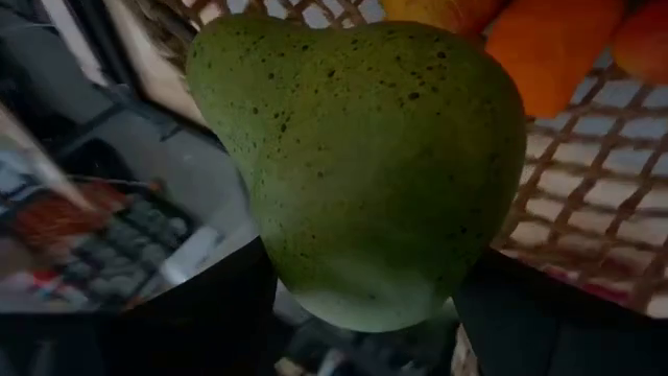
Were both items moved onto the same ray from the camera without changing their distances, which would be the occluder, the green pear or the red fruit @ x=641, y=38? the green pear
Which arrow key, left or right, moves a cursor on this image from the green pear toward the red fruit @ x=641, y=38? right
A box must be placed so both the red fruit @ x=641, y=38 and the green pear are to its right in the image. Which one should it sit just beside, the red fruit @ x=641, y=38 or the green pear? the green pear
